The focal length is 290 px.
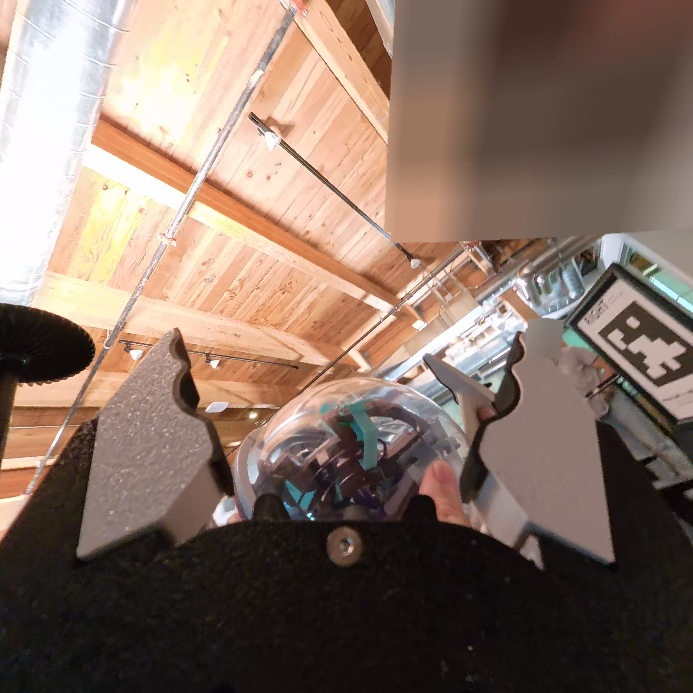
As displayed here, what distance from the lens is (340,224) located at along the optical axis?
295.6 cm

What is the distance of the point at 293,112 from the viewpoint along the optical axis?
80.95 inches

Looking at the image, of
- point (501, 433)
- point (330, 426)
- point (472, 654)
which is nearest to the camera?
point (472, 654)

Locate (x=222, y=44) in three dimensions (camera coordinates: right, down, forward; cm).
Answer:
(-71.2, -174.2, 167.5)

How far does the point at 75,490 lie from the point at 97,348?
3802 millimetres

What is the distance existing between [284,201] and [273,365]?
261.9cm

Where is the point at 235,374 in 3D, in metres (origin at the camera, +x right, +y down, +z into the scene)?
(-1.649, 0.412, 4.334)

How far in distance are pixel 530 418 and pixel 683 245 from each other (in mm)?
4496

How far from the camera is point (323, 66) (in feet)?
6.307

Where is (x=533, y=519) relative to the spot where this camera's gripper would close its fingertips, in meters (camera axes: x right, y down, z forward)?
(0.037, 0.048, -0.096)

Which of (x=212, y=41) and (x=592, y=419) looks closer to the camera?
(x=592, y=419)

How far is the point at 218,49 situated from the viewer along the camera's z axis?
1687 millimetres

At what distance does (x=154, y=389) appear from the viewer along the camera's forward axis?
0.088 m

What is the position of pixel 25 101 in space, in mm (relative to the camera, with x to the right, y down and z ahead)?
(-1173, -894, 1063)

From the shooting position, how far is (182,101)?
1799mm

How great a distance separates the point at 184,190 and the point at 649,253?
14.719 feet

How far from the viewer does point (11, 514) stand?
3.979m

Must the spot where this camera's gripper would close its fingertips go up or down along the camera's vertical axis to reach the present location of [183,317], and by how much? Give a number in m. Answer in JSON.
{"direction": "up", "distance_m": 0.273}

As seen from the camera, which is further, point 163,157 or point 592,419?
point 163,157

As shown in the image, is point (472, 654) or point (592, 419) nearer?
point (472, 654)

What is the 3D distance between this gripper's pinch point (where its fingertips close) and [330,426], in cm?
6.1

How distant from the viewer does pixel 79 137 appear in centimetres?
119.9

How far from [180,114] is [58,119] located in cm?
93.5

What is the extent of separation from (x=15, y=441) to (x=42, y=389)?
119.5cm

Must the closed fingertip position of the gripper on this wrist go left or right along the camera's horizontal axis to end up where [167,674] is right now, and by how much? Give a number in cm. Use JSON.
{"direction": "left", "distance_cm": 2.3}

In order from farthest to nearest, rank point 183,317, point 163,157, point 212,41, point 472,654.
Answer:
1. point 183,317
2. point 163,157
3. point 212,41
4. point 472,654

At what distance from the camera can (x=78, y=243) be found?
219.1cm
